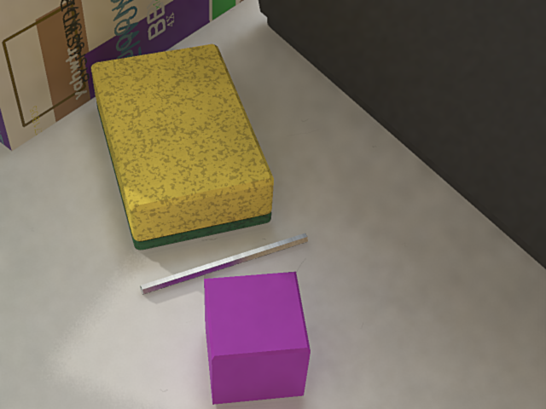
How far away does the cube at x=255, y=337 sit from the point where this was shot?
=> 0.324 m
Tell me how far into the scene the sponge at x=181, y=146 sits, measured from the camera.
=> 0.397 m
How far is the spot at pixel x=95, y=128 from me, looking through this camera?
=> 0.445 m
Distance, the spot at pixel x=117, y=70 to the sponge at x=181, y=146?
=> 0.063 m
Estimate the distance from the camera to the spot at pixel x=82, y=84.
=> 0.446 m
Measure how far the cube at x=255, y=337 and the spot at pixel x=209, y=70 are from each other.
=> 0.162 m
